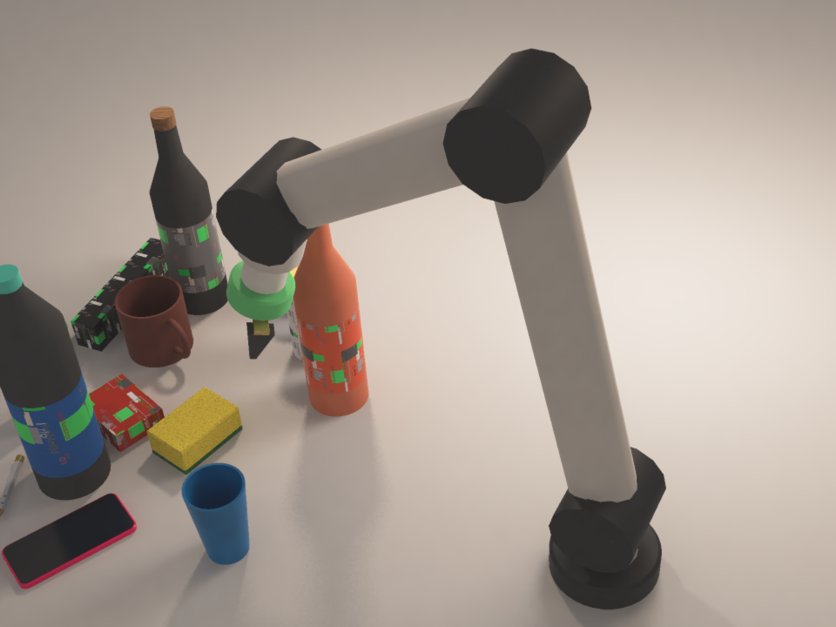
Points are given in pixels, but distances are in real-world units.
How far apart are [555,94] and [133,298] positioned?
0.82 metres

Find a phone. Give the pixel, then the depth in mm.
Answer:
[68,540], 1402 mm

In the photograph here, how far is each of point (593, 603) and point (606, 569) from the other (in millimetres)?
51

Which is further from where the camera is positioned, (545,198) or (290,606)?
(290,606)

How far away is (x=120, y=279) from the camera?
5.568ft

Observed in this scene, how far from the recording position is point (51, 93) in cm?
217.8

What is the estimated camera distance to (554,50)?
2.20 metres

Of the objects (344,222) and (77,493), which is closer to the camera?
(77,493)

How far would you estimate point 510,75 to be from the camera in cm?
100.6

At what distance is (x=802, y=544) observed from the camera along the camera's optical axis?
1.35 meters

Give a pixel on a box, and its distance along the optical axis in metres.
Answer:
[124, 412], 1.526 metres

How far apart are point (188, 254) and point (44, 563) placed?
452 millimetres

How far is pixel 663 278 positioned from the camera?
67.18 inches

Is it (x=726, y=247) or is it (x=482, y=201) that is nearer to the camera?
(x=726, y=247)

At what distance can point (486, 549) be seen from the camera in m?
1.37

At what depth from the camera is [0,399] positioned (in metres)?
1.60

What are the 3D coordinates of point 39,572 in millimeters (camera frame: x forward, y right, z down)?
(1370, -420, 288)

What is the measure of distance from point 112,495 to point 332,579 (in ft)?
0.96

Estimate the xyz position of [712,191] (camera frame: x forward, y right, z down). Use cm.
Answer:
(185.3, 44.3, -18.4)
